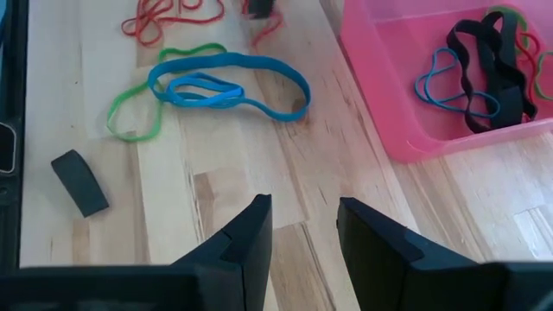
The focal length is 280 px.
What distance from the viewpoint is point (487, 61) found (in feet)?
0.981

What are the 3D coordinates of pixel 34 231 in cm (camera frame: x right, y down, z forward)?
(-19.4, 6.0, 21.9)

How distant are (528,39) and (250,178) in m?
0.358

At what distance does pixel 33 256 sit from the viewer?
21.3cm

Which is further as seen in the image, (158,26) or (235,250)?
(158,26)

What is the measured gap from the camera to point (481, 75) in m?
0.299

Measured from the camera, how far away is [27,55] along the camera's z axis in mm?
277

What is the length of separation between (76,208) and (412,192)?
11.26 inches

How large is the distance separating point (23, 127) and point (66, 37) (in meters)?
0.105

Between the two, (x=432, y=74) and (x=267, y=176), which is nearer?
(x=267, y=176)

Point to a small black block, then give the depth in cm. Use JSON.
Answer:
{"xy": [81, 182], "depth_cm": 22.0}

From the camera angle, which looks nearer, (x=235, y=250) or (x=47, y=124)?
(x=235, y=250)

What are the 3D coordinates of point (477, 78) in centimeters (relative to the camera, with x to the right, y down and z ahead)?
(21.1, -8.4, 29.8)

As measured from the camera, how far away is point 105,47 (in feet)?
0.938

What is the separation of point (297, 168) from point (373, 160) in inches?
2.82

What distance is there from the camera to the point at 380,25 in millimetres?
319

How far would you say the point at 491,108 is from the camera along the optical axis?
281mm

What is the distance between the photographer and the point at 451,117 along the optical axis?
27.9 centimetres
